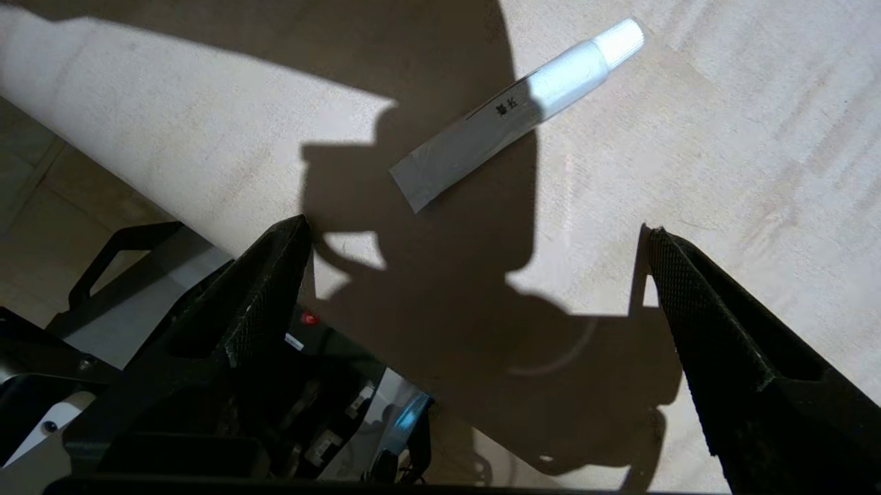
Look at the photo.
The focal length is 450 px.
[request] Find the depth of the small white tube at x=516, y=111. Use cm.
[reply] 11.6 cm.
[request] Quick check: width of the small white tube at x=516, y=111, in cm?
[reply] 1.2 cm.
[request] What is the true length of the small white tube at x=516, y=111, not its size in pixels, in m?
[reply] 0.077 m.
